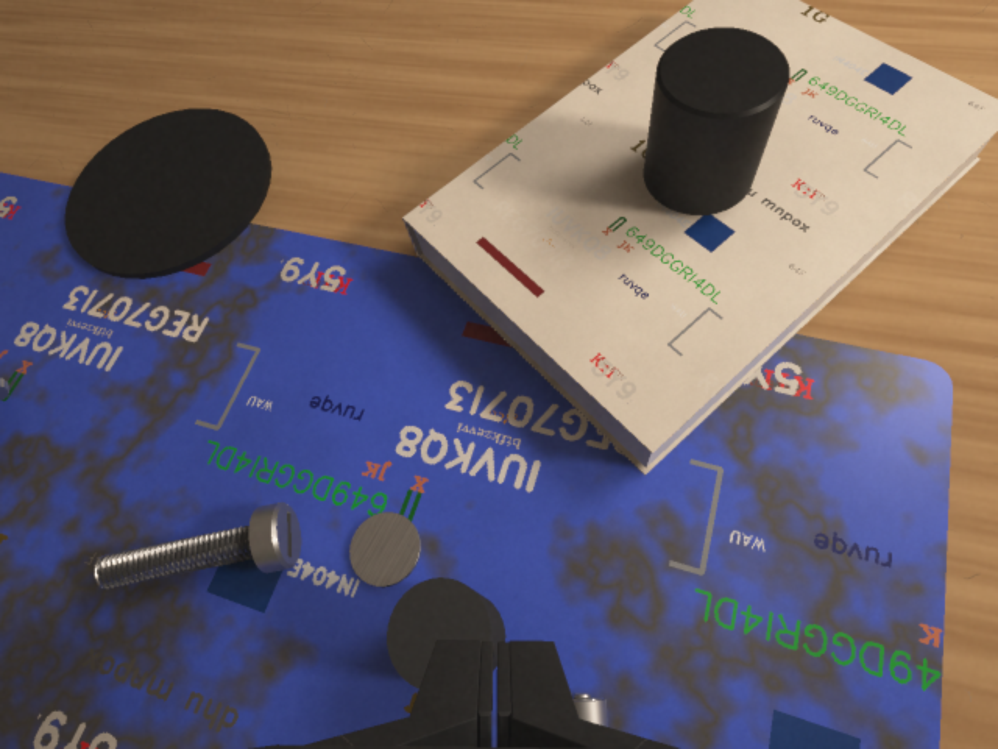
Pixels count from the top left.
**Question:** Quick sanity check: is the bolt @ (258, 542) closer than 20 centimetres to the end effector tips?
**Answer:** yes

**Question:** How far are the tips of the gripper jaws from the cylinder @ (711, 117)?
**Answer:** roughly 16.5 centimetres

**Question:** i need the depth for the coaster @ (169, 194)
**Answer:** roughly 29.9 centimetres

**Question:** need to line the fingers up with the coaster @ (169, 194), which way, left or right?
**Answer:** left

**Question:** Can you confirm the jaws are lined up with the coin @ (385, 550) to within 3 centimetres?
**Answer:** no

